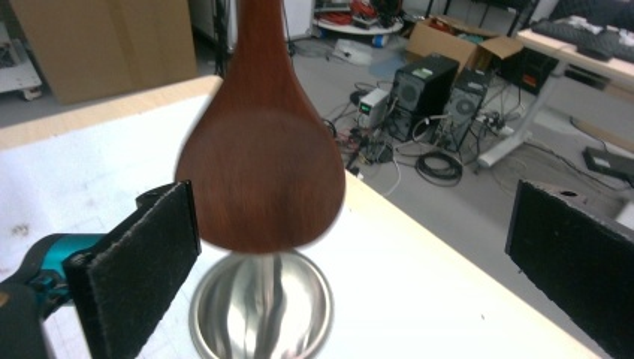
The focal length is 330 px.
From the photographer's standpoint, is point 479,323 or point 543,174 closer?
point 479,323

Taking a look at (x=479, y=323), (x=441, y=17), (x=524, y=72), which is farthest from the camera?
(x=441, y=17)

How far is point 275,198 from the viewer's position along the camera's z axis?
0.142 m

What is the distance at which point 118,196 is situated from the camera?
42.9 centimetres

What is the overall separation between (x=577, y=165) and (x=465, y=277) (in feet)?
6.111

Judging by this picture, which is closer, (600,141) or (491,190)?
(491,190)

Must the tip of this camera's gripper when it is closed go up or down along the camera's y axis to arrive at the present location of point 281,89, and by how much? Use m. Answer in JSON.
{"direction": "up", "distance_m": 0.036}

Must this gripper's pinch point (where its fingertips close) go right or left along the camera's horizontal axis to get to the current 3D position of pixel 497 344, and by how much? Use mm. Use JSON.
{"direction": "right", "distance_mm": 177}

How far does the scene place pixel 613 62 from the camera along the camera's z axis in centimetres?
105.2

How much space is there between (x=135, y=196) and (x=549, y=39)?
1.469m

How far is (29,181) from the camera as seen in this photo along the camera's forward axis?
43.2 cm

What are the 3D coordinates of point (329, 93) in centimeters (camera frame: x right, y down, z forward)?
(8.4, -55.7, 212.1)

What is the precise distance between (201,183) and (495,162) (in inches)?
69.13

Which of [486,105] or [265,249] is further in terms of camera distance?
[486,105]

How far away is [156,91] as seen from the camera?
65.7 centimetres

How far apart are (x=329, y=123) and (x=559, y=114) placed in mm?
1636

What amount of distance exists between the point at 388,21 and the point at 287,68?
318.0 centimetres

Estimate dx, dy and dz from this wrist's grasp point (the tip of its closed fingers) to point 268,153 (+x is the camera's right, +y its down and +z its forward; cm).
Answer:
(-2.7, -1.6, 1.2)

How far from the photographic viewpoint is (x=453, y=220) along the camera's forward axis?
1371mm

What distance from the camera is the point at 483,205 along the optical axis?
1.456m

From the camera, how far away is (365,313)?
34.4cm

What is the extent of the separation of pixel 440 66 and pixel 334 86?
747 millimetres

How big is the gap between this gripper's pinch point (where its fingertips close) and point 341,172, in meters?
0.026

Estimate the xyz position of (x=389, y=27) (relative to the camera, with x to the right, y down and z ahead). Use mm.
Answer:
(643, -1338, 2864)

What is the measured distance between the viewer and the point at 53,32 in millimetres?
1440

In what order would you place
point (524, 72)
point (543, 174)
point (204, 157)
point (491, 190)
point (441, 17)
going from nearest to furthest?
1. point (204, 157)
2. point (491, 190)
3. point (543, 174)
4. point (524, 72)
5. point (441, 17)

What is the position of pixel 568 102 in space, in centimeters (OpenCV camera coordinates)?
(119.4, -36.3, 152.8)
